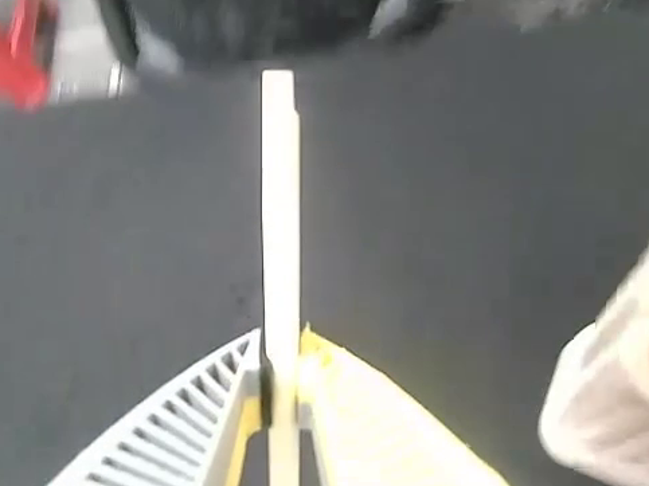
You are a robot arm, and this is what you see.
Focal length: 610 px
Prompt: nearer the camera? the spot at <558, 79> or the beige basket at pixel <645, 403>
Response: The beige basket at pixel <645, 403>

Prompt: What is the Euclidean distance between the spot at <47, 177> and the beige basket at pixel <645, 403>? Give it in metres.
Response: About 0.415 m

Prompt: Depth to the spot at <133, 172>, please. Give it in metres.
Response: About 0.451 m

Prompt: Tell me how far into the scene the spot at <11, 383> sits, measured from the camera. Give it in metres.
Response: About 0.397 m

Prompt: Now find how far the spot at <558, 79> is from the spot at <174, 373>. Give it in metres.
Response: About 0.329 m

Prompt: How far apart, point to point, are the spot at <133, 172> and the spot at <527, 167>? Give it in metres.
Response: About 0.279 m

